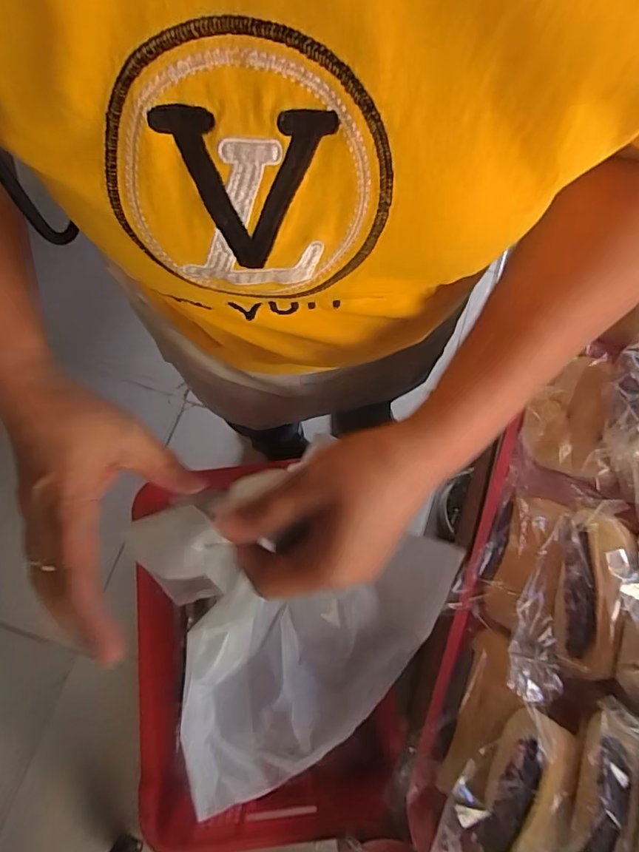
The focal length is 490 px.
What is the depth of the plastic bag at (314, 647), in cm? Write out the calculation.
Edges: (128, 550), (463, 552)
Physical size ≈ 25.1 cm
Size in pixels = √((463 − 128)² + (552 − 550)²) = 335 px
Depth = focal length × physical size / size in pixels = 490 × 25.1 / 335 = 36.7 cm
